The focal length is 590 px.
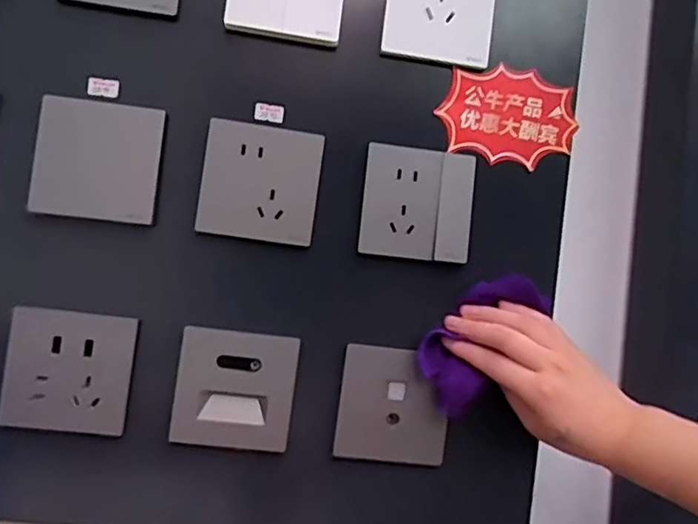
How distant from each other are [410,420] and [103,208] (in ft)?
0.91

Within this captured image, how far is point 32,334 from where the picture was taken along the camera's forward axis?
0.43 meters

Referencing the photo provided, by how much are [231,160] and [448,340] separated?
8.34 inches

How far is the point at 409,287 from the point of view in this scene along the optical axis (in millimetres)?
453

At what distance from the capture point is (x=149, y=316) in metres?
0.45

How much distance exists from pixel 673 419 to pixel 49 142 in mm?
484

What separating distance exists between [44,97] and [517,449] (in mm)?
434

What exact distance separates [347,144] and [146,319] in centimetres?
19.7

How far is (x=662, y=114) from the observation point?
0.53 meters

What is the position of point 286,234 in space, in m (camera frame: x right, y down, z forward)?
(-0.046, -0.021, 0.448)

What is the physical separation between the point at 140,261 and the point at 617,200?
447mm

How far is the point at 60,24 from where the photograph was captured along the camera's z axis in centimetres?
44.2

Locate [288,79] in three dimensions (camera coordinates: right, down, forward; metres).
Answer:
(-0.045, -0.138, 0.452)

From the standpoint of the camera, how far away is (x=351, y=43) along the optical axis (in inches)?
18.01

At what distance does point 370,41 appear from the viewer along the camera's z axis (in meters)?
0.46

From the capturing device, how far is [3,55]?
438 mm

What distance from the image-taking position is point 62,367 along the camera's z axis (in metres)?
0.44

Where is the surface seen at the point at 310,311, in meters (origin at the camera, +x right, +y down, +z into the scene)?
(-0.029, 0.037, 0.453)
